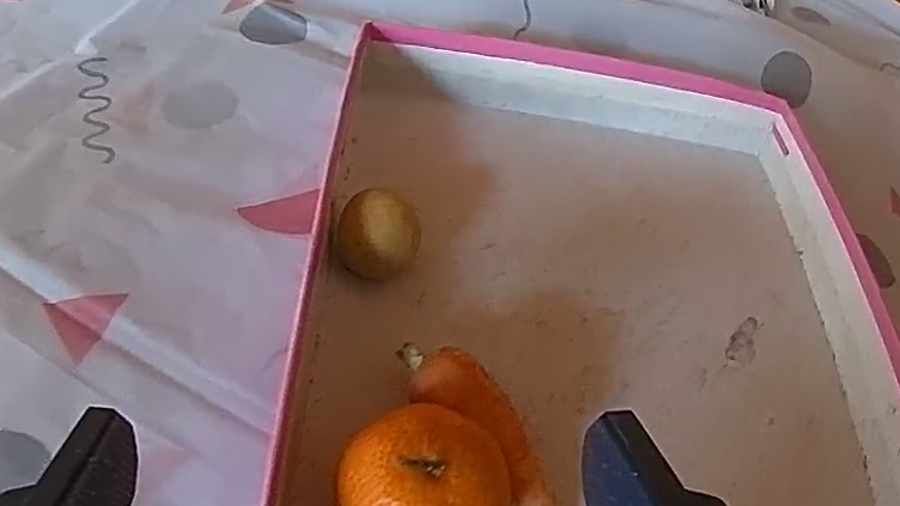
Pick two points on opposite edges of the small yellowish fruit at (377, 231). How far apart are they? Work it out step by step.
Real size ≈ 2.7 cm
Endpoints: (366, 280), (388, 191)
Size in the image = √((388 - 366)² + (280 - 191)²) = 92 px
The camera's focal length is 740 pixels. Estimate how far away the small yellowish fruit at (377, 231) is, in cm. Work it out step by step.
Distance = focal length · real size / size in the image = 740 · 2.7 / 92 = 21.7 cm
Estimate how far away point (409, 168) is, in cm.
26.1
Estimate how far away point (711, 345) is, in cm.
21.9
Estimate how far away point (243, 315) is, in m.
0.214
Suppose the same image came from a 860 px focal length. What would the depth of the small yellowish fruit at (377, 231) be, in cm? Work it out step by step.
Distance = focal length · real size / size in the image = 860 · 2.7 / 92 = 25.2 cm
